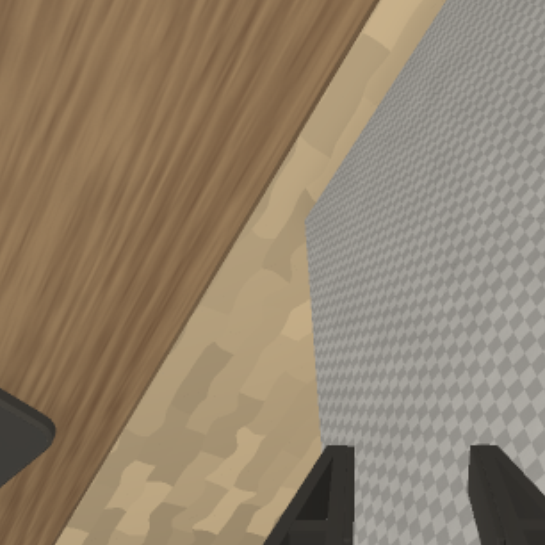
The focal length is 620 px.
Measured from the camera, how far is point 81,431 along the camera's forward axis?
0.288 metres

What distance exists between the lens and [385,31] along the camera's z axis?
37.03 inches

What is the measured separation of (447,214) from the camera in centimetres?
60.0

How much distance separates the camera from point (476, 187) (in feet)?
1.872

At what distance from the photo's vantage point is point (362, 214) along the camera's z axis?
0.833 m

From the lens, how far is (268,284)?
1163 mm

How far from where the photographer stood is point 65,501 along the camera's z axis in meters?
0.311
